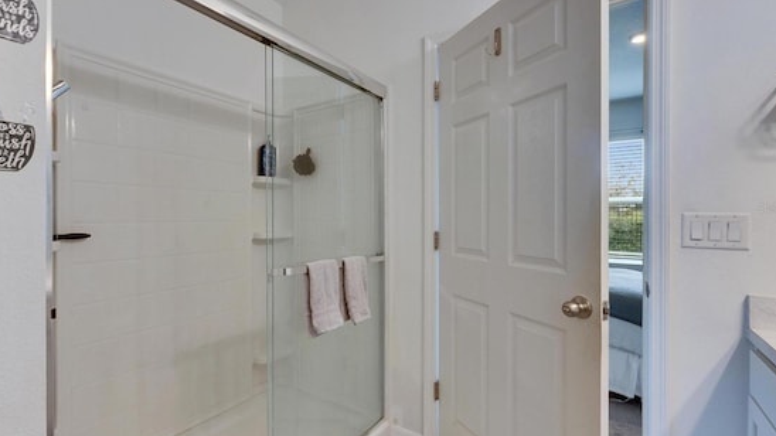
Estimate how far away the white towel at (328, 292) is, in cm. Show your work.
Edge pixels: (322, 259), (328, 331)
Real span ≈ 30.7 cm
Apparent span = √((328 - 322)² + (331 - 259)²) = 72 px
Focal length ≈ 390 px
Depth = focal length × real span / apparent span = 390 × 30.7 / 72 = 166.3 cm
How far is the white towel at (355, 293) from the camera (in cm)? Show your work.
Edge pixels: (353, 256), (359, 323)
Real span ≈ 31.3 cm
Apparent span = √((359 - 353)² + (323 - 256)²) = 67 px
Depth = focal length × real span / apparent span = 390 × 31.3 / 67 = 182.2 cm
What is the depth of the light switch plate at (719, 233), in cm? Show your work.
Edge pixels: (681, 231), (748, 232)
Real span ≈ 22.9 cm
Apparent span = √((748 - 681)² + (232 - 231)²) = 67 px
Depth = focal length × real span / apparent span = 390 × 22.9 / 67 = 133.3 cm
